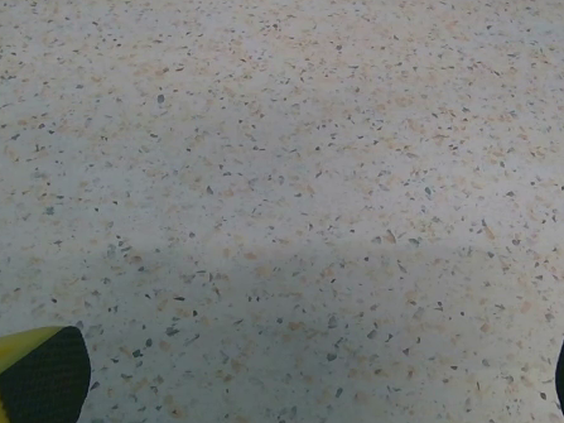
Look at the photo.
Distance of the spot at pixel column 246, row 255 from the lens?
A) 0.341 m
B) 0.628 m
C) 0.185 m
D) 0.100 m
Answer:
C)
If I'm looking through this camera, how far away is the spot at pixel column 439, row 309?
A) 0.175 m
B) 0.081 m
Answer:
A)
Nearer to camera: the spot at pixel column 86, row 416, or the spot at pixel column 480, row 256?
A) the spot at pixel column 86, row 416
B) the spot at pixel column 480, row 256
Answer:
A)
